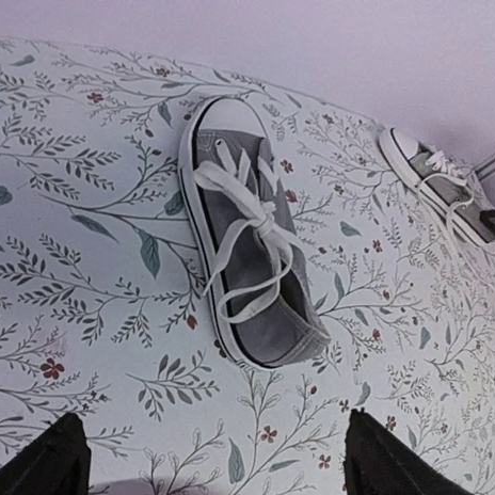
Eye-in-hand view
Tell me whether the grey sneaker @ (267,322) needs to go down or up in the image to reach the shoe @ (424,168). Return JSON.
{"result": "up"}

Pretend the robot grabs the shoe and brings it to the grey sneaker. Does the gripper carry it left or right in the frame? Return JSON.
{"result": "left"}

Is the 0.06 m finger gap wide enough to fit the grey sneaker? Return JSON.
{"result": false}

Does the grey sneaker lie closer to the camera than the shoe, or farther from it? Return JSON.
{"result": "closer"}

